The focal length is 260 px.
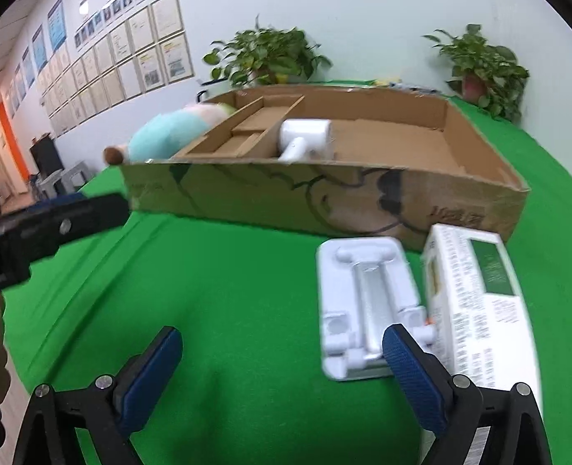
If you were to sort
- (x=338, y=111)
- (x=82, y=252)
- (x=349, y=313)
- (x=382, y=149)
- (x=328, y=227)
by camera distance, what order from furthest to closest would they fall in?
(x=338, y=111) → (x=382, y=149) → (x=82, y=252) → (x=328, y=227) → (x=349, y=313)

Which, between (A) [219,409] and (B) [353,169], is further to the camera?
(B) [353,169]

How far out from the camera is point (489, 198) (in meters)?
0.139

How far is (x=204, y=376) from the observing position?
13.7 centimetres

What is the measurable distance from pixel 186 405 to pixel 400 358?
12.6cm

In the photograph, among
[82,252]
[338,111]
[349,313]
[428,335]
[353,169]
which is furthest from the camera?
[338,111]

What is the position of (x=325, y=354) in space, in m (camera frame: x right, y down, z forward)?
(0.022, 0.068, 0.131)

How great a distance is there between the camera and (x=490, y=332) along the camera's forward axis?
96mm

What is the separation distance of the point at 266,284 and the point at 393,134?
1.134 feet

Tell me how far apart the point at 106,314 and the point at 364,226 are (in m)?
0.237

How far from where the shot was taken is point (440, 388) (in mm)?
58

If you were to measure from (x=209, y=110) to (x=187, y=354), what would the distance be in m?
0.303

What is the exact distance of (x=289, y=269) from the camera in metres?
0.198

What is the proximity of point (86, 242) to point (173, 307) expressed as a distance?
202 millimetres

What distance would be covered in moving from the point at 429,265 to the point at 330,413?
0.122m

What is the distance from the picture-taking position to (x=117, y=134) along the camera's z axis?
177.7 centimetres

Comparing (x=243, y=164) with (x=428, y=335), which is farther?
(x=243, y=164)

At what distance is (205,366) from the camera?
0.143 meters

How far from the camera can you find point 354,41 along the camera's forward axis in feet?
3.023

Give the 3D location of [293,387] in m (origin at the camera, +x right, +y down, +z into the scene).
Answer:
(0.005, 0.089, 0.129)

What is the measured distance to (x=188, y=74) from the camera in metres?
1.295

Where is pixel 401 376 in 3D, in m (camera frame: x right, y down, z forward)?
(0.047, 0.057, 0.083)

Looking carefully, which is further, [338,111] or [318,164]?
[338,111]
